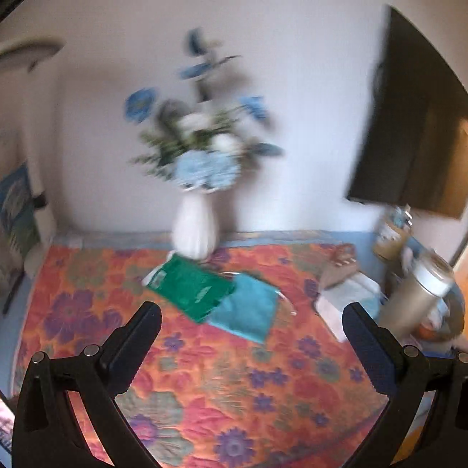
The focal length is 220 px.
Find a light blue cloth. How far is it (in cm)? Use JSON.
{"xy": [249, 310], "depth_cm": 35.3}
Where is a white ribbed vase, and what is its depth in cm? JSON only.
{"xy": [195, 227], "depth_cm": 37.6}
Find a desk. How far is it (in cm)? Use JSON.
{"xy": [216, 378], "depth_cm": 25.0}
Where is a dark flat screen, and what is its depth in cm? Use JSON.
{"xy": [418, 144], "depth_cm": 44.5}
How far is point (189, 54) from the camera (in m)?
0.308
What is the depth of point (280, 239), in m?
0.552
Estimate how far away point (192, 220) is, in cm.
37.2
